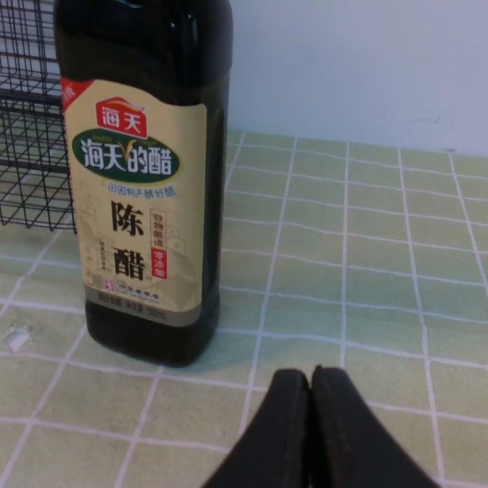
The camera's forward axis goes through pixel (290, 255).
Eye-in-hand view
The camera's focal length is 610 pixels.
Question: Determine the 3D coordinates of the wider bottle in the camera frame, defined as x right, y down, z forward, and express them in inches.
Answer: (-2.2, -3.1, 9.2)

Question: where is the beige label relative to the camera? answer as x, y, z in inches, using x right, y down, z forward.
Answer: (-2.5, -1.9, 10.1)

